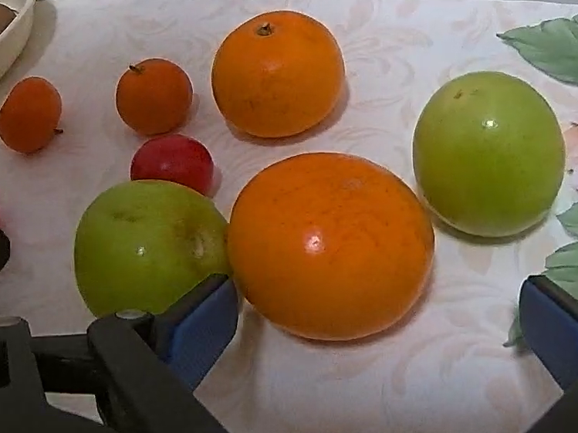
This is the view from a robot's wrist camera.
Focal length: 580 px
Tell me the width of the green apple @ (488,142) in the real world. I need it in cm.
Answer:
Around 5 centimeters
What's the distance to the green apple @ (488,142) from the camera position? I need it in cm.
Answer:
Around 17 centimeters
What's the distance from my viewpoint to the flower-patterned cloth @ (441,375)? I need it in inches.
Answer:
Around 6 inches
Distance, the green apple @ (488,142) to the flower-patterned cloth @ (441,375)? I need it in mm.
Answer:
Around 73 millimeters
